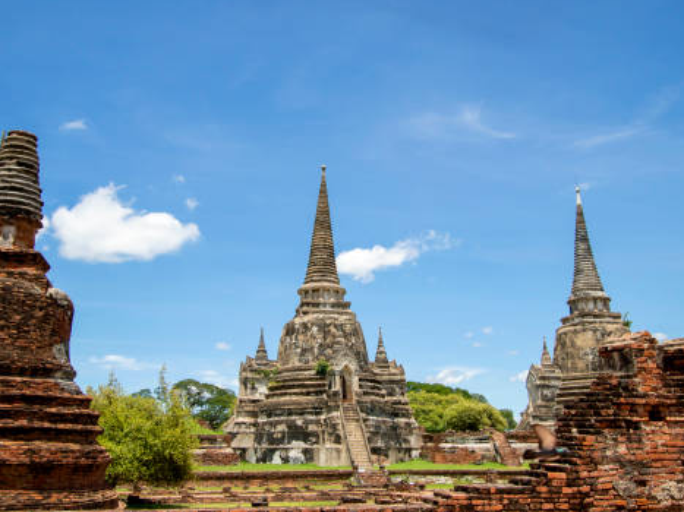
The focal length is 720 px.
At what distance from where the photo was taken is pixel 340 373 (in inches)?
1592

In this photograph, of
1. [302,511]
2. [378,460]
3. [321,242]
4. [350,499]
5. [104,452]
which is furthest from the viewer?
[321,242]

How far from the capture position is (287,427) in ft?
127

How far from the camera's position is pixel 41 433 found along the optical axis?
13401mm

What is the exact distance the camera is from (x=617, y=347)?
31.7 ft

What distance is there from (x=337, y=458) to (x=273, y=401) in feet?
17.7

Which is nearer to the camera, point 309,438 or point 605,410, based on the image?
point 605,410

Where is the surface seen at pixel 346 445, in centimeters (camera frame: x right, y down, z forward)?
(22, 968, 3666)

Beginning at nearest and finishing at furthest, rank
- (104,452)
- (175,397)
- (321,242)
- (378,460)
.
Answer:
1. (104,452)
2. (175,397)
3. (378,460)
4. (321,242)

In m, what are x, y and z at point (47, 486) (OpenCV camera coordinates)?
(-5.37, 4.21, 13.01)

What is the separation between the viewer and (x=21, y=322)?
14.6 metres

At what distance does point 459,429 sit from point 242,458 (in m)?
21.9

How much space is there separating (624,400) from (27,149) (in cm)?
1439

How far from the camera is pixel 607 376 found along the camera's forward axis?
9486 millimetres

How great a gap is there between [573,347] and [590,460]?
125 ft

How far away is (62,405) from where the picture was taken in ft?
46.0

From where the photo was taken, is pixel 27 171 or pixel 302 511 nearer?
pixel 302 511

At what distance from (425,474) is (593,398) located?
24.1m

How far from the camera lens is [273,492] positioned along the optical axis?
24480 millimetres

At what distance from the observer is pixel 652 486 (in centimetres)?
898

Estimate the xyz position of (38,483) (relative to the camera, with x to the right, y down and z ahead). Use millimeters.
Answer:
(-5491, 4125, 12915)

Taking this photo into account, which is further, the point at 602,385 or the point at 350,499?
the point at 350,499

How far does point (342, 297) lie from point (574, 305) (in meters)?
15.0
